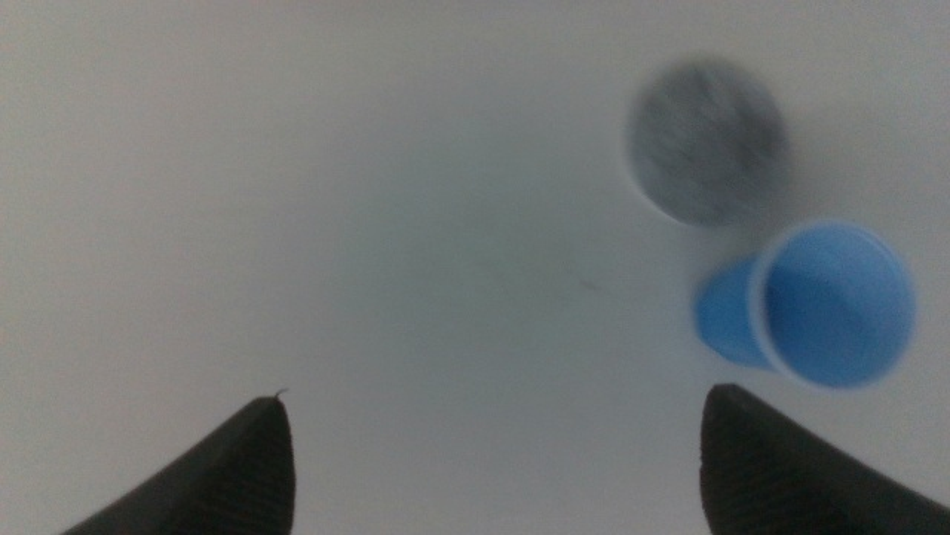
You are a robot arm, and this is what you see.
The forward offset of the cup from the gripper's fingertips along the tool axis is 173 mm.
The sideways correction needed to align the end effector with the cup is 148 mm right.
